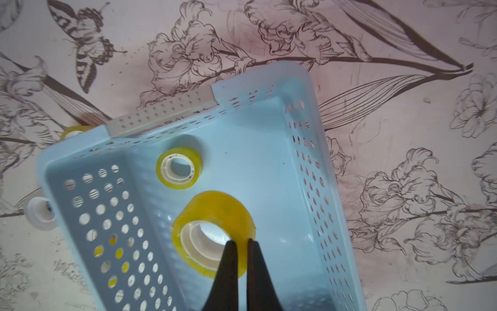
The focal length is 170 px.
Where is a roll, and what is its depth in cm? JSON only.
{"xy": [213, 207], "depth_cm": 9.4}
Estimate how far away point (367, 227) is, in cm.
22.1
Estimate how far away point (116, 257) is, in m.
0.169
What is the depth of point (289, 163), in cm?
20.7
